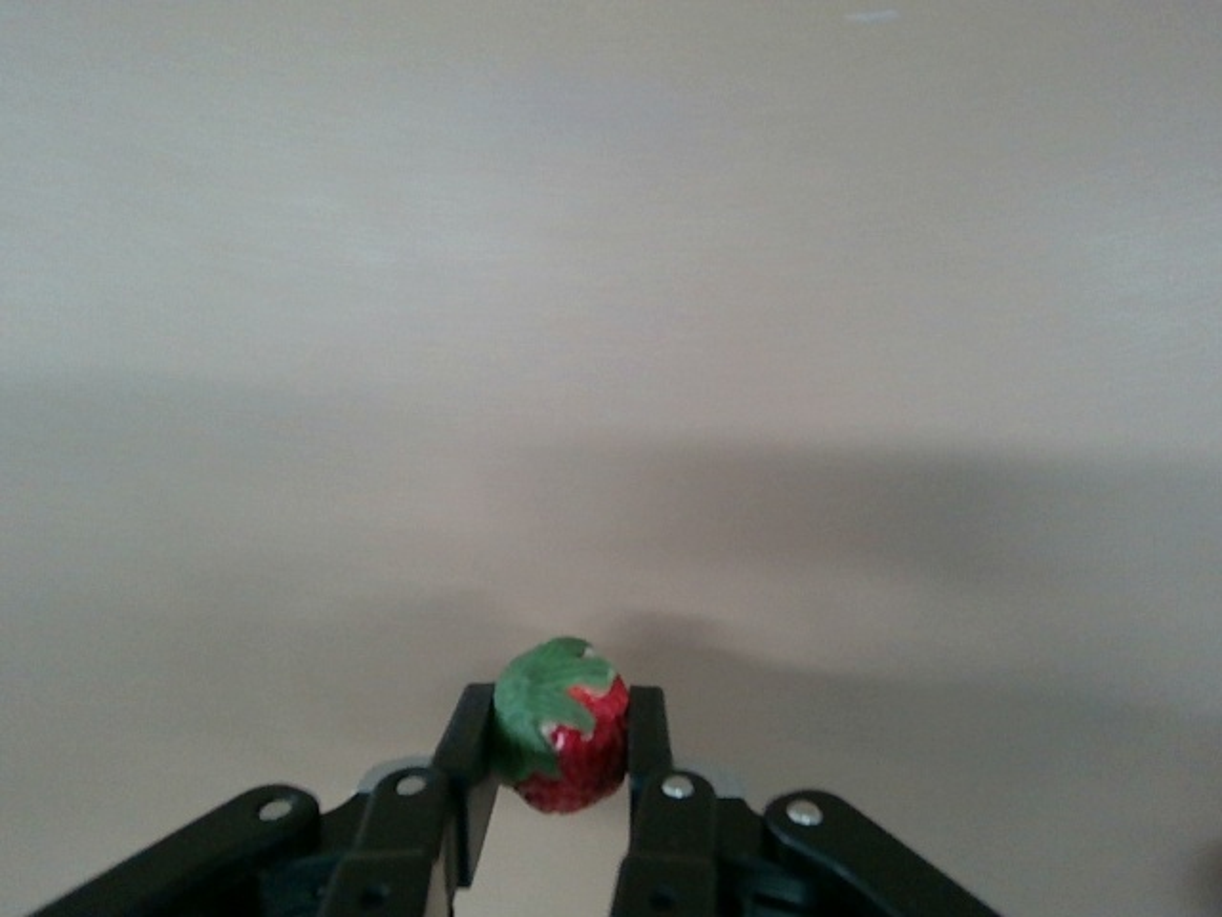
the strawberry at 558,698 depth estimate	135mm
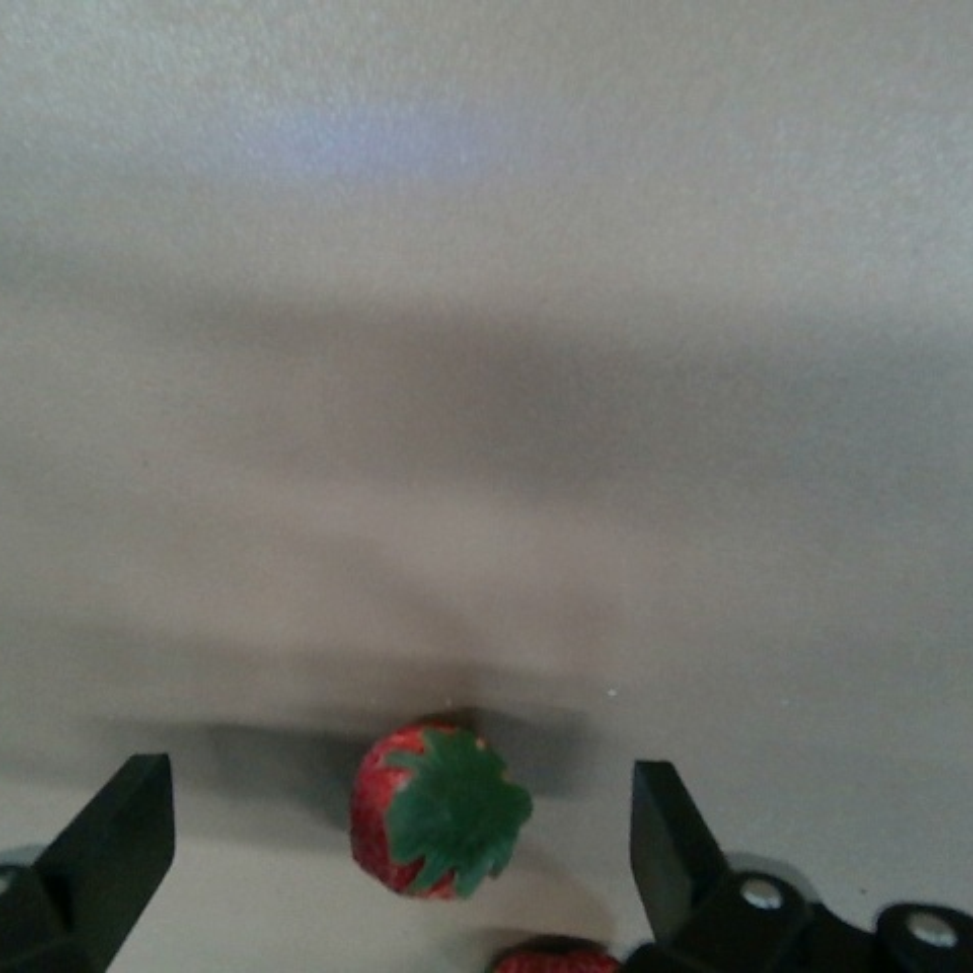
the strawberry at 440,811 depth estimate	137mm
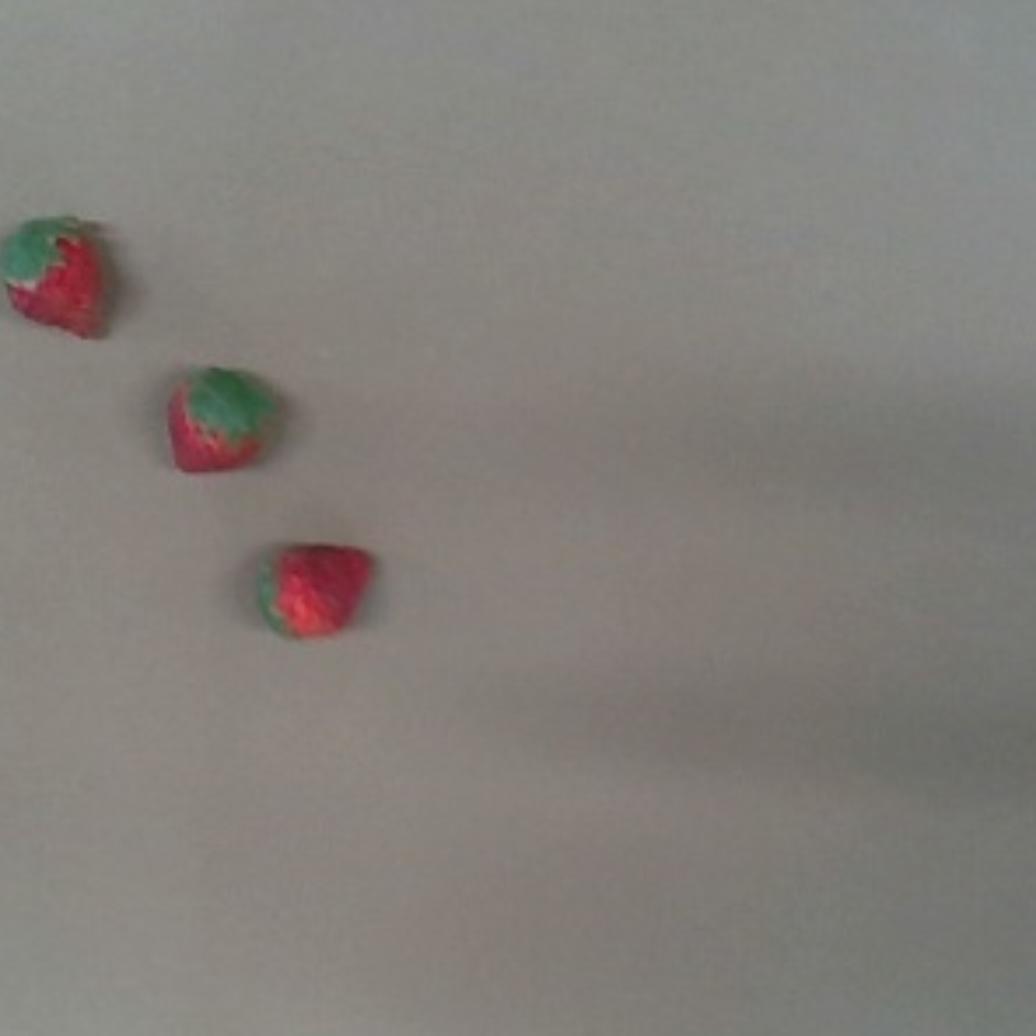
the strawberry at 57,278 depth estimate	404mm
